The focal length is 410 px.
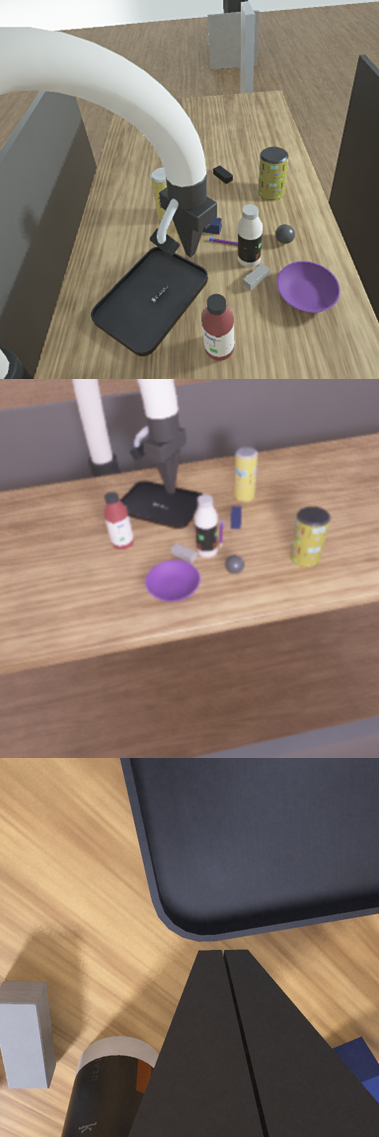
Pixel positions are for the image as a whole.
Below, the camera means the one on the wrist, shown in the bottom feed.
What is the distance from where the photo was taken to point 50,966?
0.207 meters

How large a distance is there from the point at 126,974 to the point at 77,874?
5.7 centimetres

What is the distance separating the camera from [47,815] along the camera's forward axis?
0.171 meters

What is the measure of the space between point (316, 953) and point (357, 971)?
27 mm

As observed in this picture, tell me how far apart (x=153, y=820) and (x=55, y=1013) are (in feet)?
0.381

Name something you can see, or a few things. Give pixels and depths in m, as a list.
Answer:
- block [24,1034]: 0.203 m

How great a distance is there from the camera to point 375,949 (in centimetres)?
21.4

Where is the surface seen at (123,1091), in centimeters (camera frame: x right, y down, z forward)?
(-3.2, 6.9, 19.8)

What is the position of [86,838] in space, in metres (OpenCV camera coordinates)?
(-0.044, -0.047, 0.177)

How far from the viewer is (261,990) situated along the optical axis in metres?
0.082

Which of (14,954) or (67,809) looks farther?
(14,954)

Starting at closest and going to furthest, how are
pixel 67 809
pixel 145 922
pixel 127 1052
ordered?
pixel 67 809 → pixel 145 922 → pixel 127 1052

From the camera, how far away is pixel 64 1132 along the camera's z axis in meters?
0.190

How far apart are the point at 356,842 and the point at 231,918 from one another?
6.4 centimetres

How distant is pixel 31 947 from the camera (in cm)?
20.1

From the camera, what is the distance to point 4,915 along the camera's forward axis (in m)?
0.192

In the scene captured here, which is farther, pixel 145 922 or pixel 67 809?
pixel 145 922

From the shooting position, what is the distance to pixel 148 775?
0.537 feet
